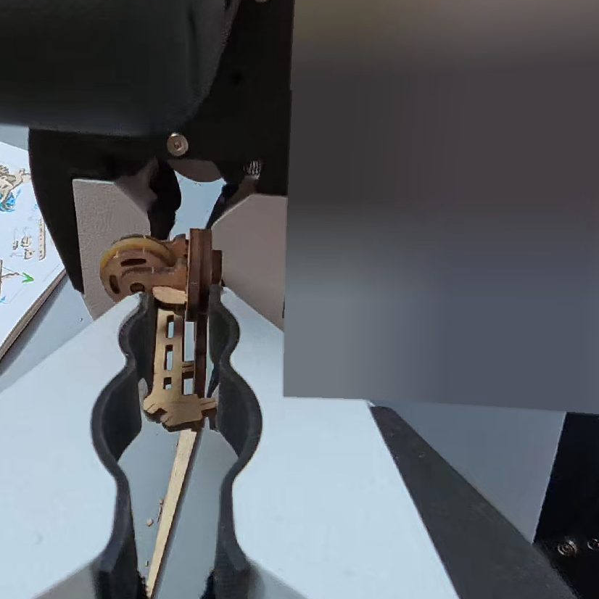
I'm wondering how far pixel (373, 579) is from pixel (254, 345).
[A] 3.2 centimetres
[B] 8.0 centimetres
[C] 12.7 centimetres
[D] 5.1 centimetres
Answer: D
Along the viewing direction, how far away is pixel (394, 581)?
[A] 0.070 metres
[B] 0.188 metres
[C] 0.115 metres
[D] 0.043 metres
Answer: A
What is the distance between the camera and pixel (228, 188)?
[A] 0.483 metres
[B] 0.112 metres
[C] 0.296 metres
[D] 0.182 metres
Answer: D
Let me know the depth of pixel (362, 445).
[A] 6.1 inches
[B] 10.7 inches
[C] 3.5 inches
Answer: C
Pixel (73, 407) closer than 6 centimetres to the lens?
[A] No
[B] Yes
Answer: A
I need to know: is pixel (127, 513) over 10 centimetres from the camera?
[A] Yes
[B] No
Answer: B
